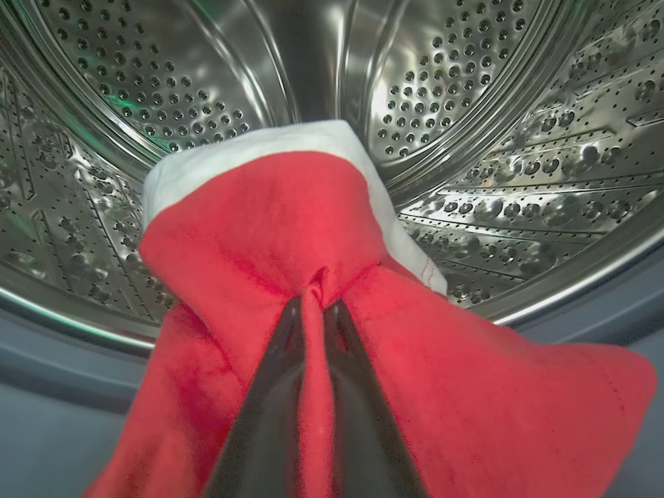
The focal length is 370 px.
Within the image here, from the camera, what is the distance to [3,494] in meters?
0.105

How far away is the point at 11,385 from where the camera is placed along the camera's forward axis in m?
0.129

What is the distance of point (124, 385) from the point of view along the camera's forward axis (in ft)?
0.517

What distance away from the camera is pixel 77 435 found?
0.425 ft

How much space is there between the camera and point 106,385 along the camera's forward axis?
0.154 m
